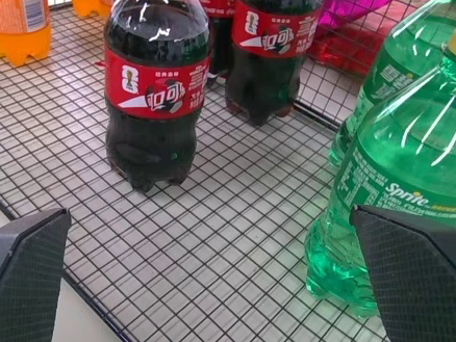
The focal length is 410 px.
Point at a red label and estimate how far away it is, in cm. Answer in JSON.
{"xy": [144, 91], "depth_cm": 22.6}
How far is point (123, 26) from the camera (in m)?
0.21
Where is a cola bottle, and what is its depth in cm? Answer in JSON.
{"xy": [155, 29], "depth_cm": 21.1}
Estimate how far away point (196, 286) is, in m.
0.24
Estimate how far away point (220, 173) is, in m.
0.32
